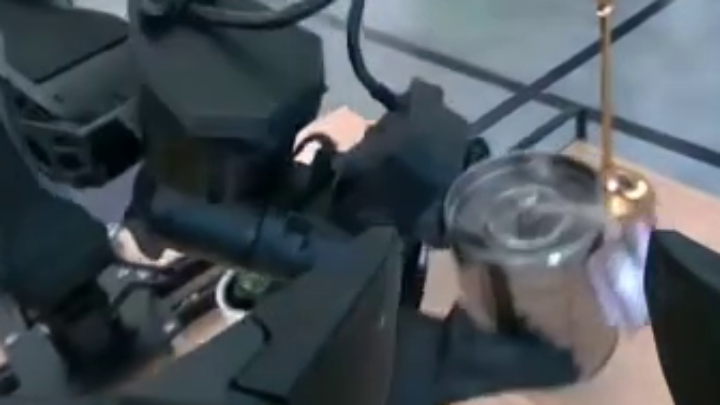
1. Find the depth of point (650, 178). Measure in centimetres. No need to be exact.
49
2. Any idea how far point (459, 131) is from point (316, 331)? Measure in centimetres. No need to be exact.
25
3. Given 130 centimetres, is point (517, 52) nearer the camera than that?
No
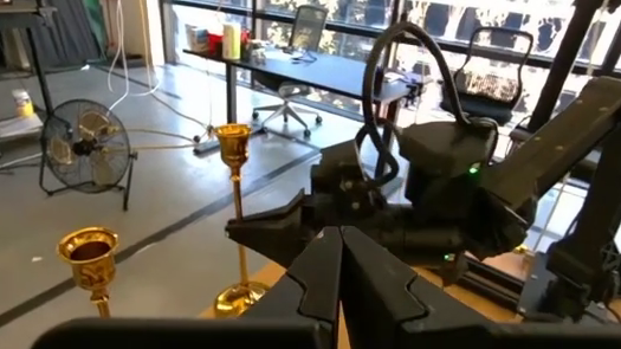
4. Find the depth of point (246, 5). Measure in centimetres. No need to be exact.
418
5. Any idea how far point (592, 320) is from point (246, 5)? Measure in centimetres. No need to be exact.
428
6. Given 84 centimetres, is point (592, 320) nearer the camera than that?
Yes
